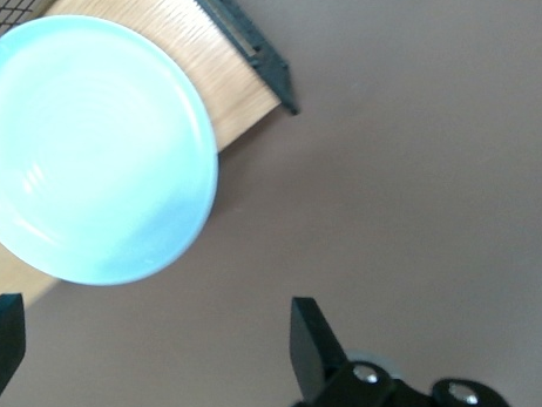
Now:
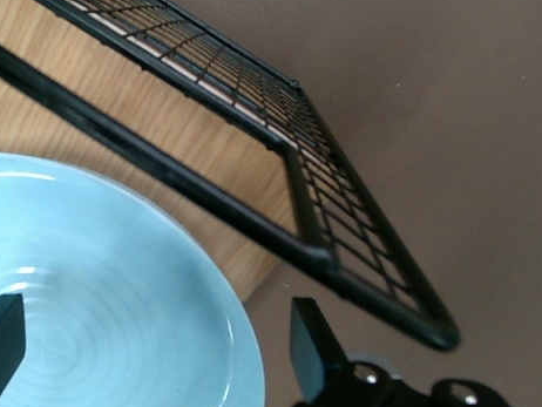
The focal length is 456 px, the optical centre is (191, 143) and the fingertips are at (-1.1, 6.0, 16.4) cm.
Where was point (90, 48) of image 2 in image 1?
out of view
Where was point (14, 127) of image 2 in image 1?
[117, 15]
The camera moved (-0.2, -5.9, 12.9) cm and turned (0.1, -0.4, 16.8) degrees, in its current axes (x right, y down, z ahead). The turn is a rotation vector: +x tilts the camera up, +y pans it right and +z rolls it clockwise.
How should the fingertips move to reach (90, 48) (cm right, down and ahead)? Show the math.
Same point in image 1: out of view, so can't triangulate
Estimated depth ≈ 16.0 cm
Right of the camera = (x − centre x) × depth ÷ focal length = (90 − 191) × 16.0 ÷ 456 = -3.5 cm
Down from the camera = (y − centre y) × depth ÷ focal length = (48 − 143) × 16.0 ÷ 456 = -3.3 cm
From the fingertips = (right, down, depth) − fingertips = (-3.5, -3.3, 16.0) − (-1.1, 6.0, 16.4) = (-2.4, -9.3, -0.4) cm
Is that point where the fingertips would close? no
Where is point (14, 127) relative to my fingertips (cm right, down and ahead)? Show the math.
Same point in image 1: (117, 15)
Lens distortion: small
Corrected for the turn = (117, 15) rotated by (-0.1, 0.4, -16.8) degrees = (87, 42)
Parallax in y = 42 − 127 = -85 px
Pixels from centre = 42 − 143 = -101 px
Depth = (focal length × move down − pixels from centre × move ahead) ÷ parallax = (456 × (-5.9) − (-101) × 12.9) ÷ (-85) = (-2690.4 − (-1302.9)) ÷ (-85) = -1387.5 ÷ (-85) = 16.3 cm
Right of the camera = (x − centre x) × depth ÷ focal length = (14 − 191) × 16.3 ÷ 456 = -6.3 cm
Down from the camera = (y − centre y) × depth ÷ focal length = (127 − 143) × 16.3 ÷ 456 = -0.6 cm
From the fingertips = (right, down, depth) − fingertips = (-6.3, -0.6, 16.3) − (-1.1, 6.0, 16.4) = (-5.2, -6.6, -0.1) cm
Is that point where the fingertips would close? no
